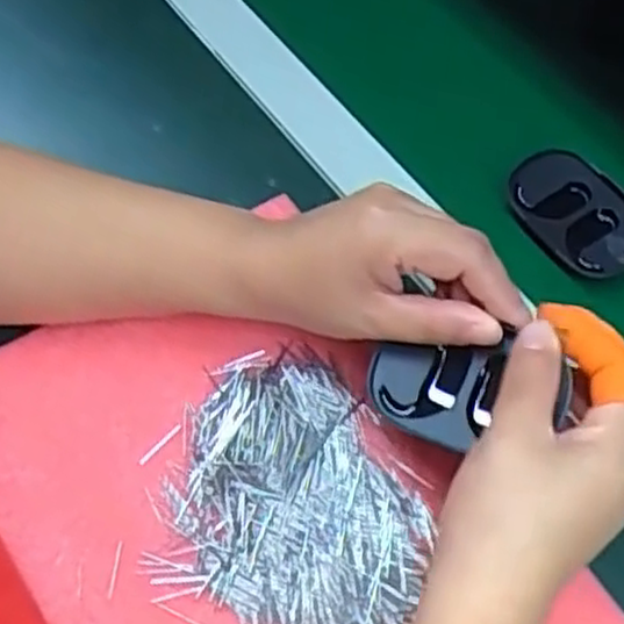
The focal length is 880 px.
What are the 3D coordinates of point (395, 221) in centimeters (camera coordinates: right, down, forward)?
(3.5, -3.8, 36.7)

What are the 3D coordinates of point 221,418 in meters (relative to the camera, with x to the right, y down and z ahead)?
(-0.044, 0.052, 0.435)

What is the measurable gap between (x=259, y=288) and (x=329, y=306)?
36mm

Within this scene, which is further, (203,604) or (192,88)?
(192,88)

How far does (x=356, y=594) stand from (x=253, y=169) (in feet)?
0.83

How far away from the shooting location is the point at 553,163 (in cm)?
50.3

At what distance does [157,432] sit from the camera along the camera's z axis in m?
0.44

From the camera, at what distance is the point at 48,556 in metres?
0.41

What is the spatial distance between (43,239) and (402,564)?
228mm

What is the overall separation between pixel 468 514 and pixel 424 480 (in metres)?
0.09

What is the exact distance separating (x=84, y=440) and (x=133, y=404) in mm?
28

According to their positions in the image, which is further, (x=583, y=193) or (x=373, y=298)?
(x=583, y=193)

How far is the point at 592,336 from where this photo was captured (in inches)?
14.52

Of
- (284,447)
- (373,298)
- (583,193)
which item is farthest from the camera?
(583,193)

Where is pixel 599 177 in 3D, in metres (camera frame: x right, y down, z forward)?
(0.168, -0.079, 0.504)

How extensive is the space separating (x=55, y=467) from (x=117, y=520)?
4.2cm

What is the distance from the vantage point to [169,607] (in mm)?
401

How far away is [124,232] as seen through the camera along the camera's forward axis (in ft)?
1.39

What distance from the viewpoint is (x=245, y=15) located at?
0.59 metres

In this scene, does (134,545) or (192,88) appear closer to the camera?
(134,545)

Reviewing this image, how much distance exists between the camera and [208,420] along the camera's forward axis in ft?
1.43

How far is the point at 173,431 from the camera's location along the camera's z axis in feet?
1.43

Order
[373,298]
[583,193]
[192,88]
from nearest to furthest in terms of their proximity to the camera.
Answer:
[373,298] < [583,193] < [192,88]
